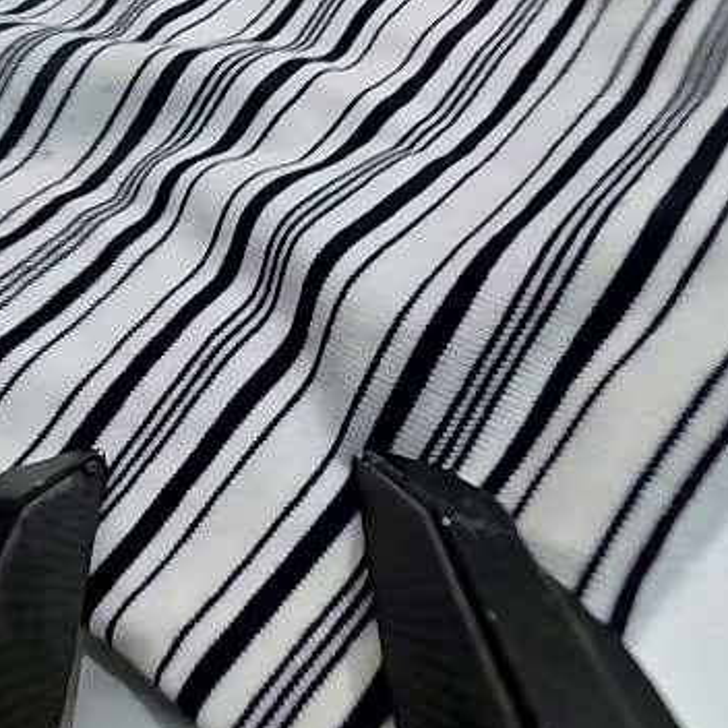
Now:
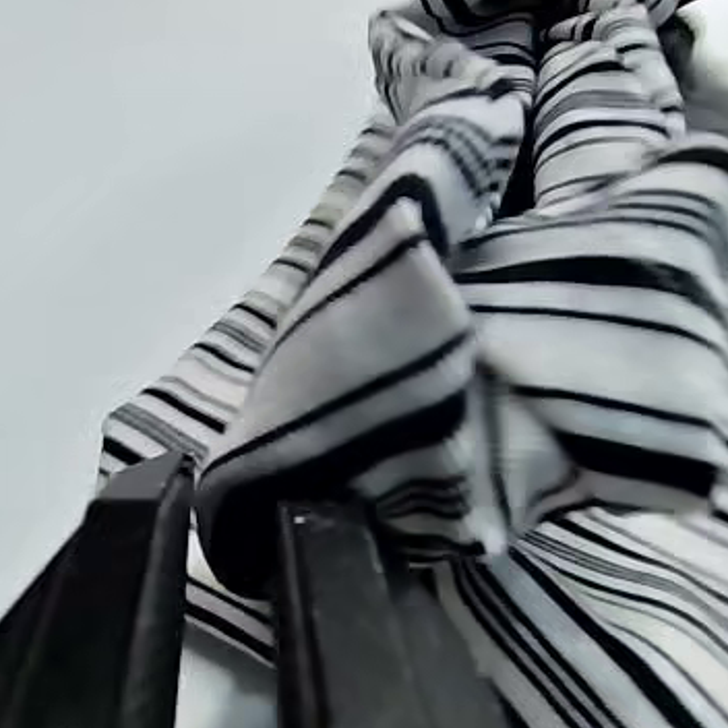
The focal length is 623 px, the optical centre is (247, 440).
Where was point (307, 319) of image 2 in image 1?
moved
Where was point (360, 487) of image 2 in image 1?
moved
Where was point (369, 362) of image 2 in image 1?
moved
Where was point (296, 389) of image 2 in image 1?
moved
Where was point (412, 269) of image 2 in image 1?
moved
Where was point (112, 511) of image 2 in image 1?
on the gripper
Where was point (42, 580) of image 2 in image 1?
on the gripper
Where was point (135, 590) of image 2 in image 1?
on the gripper
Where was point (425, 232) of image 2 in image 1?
moved
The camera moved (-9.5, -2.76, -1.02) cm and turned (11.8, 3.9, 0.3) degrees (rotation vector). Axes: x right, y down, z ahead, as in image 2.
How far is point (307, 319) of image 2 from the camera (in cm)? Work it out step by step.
In image 1: it moved, so can't triangulate
Estimated depth: about 7.8 cm
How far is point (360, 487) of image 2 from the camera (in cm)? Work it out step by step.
In image 1: it moved, so can't triangulate
Estimated depth: about 7.4 cm
